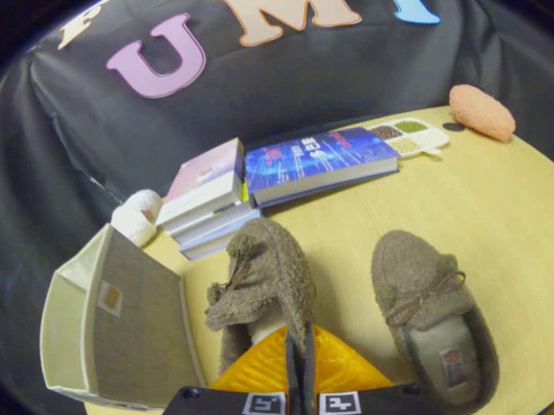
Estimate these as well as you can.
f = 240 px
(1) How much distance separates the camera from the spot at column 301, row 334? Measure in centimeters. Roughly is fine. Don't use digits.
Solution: Eleven centimetres
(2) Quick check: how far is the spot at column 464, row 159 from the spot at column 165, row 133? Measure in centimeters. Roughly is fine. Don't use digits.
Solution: Eighty-four centimetres
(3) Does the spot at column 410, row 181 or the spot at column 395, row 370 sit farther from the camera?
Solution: The spot at column 410, row 181
